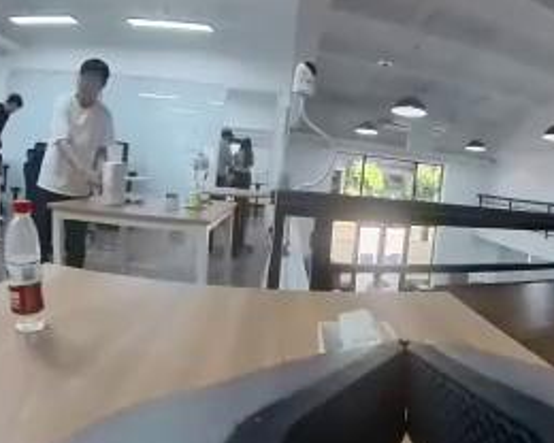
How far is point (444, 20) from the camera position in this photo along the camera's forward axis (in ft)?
11.48

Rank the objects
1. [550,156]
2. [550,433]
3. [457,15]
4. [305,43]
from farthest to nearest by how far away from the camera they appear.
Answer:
[550,156] > [457,15] > [305,43] > [550,433]

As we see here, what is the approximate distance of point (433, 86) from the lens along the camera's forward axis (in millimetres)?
5213

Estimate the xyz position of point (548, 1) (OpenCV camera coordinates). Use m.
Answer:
(2.900, -2.602, 2.248)

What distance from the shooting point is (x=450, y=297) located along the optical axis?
2.733 ft

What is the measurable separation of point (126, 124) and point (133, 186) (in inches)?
38.30

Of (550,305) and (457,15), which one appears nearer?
(550,305)

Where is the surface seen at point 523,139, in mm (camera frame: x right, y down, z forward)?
(4632, -1570, 4790)

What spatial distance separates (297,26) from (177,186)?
355.8 cm

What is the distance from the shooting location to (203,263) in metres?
1.89

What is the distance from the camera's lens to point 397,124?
231.11 inches

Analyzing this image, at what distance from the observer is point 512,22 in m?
3.00

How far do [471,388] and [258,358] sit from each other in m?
0.54

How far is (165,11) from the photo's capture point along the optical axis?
4.92 m

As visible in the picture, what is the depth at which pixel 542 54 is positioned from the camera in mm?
3380

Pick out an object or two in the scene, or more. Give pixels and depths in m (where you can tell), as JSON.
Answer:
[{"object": "water bottle", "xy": [26, 269]}, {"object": "holder", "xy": [354, 329], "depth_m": 0.485}]

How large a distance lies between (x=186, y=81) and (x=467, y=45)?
4556mm
